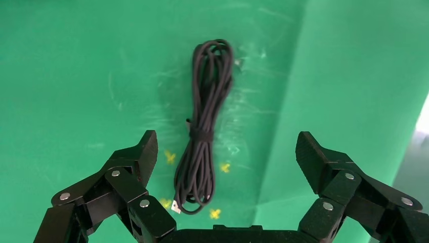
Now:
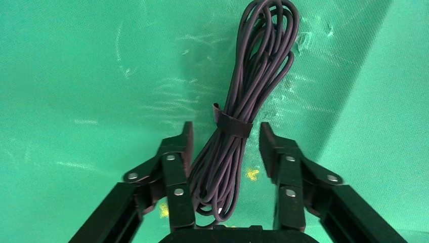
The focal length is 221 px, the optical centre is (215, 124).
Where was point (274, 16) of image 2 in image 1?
[217, 51]
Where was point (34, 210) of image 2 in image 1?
hidden
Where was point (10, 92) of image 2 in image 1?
[38, 132]
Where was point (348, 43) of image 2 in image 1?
[277, 60]
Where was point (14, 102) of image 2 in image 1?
[41, 138]
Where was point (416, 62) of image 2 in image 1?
[330, 67]
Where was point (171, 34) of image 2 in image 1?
[147, 74]
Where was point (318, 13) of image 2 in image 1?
[251, 41]
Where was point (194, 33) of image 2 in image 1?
[163, 70]
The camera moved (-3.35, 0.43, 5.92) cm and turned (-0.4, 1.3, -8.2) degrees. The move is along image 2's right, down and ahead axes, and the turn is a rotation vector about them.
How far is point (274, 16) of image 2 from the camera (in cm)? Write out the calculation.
Match in image 1: (217, 51)
Lens distortion: small
Without the rotation = (217, 51) rotated by (0.4, -1.3, 8.2) degrees = (223, 50)
Shift in x = 223 - 274 = -51 px
Pixels from centre = 223 - 215 = 8 px
Depth = (focal length × move right - pixels from centre × move ahead) / shift = (221 × (-3.35) - 8 × 5.92) / (-51) = (-740.35 - 47.36) / (-51) = -787.71 / (-51) = 15.4 cm
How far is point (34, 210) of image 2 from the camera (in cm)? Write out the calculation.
Match in image 1: hidden, so can't triangulate
Depth by eye ≈ 20.2 cm
